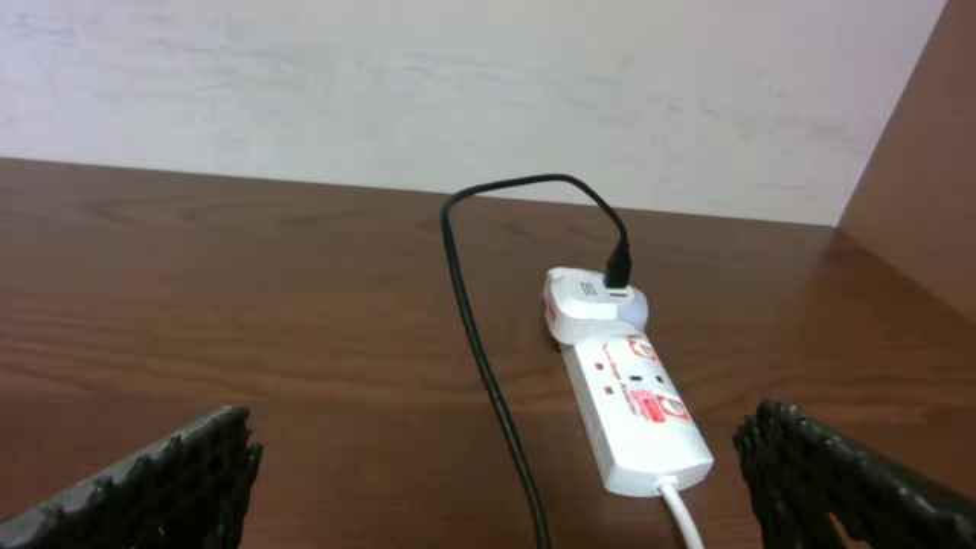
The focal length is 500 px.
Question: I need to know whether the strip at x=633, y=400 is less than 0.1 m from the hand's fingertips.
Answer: no

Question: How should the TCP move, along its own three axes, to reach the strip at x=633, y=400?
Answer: 0.093 m to the right, 0.130 m down, 0.177 m forward

